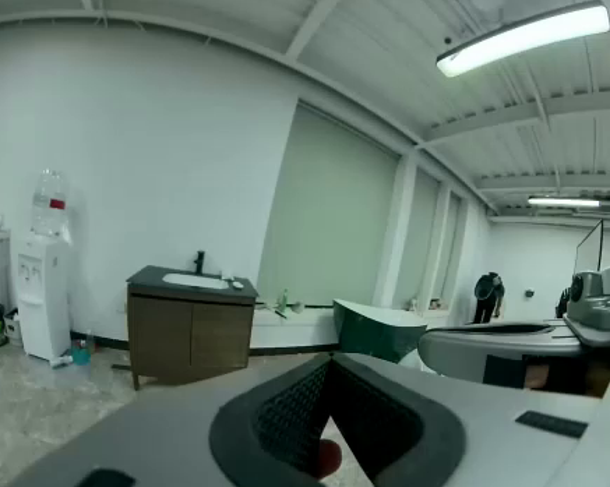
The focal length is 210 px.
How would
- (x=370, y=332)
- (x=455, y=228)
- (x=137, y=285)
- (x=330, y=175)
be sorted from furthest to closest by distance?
(x=455, y=228) → (x=330, y=175) → (x=370, y=332) → (x=137, y=285)

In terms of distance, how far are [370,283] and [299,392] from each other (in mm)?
2624

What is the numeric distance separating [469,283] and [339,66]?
4333 mm

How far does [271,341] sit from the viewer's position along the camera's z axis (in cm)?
183.4

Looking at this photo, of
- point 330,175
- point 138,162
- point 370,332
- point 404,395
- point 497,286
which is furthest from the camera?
point 497,286

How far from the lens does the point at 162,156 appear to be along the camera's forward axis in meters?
1.359

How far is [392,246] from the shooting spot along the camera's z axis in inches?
96.69

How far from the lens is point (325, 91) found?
6.108 ft

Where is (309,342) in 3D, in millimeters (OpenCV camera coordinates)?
(29, 1004, 2004)

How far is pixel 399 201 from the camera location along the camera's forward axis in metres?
2.466

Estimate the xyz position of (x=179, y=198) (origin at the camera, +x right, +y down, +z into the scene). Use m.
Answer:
(-0.928, -0.332, 1.446)

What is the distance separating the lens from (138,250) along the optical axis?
1.349 m

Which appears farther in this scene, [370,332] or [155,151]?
[370,332]

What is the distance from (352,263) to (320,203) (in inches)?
31.15

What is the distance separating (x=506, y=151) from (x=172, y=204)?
12.445ft

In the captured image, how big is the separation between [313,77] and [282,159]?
849 mm

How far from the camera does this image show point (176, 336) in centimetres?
110.7

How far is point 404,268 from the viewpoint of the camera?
2738 mm

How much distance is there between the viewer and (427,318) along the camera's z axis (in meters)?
2.841

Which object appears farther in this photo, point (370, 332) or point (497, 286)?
point (497, 286)

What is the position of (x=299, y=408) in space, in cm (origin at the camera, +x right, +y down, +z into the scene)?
(-0.4, 7.0, 7.6)

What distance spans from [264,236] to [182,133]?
3.388 feet

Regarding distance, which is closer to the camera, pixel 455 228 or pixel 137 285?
pixel 137 285
